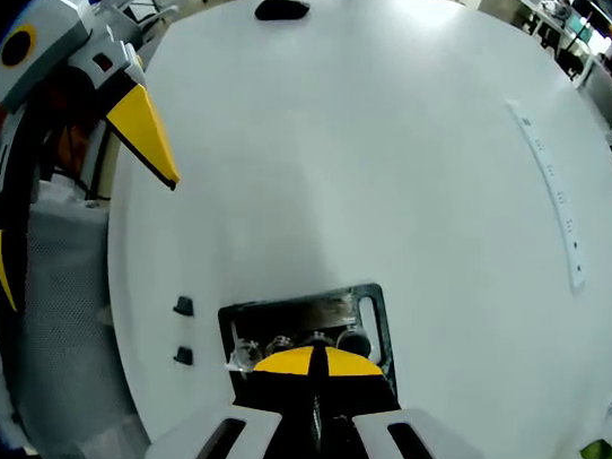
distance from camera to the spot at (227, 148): 230 millimetres.
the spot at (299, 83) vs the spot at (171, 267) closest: The spot at (171, 267).
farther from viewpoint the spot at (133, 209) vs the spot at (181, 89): The spot at (181, 89).
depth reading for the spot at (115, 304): 197 millimetres.
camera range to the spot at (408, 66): 253 millimetres.
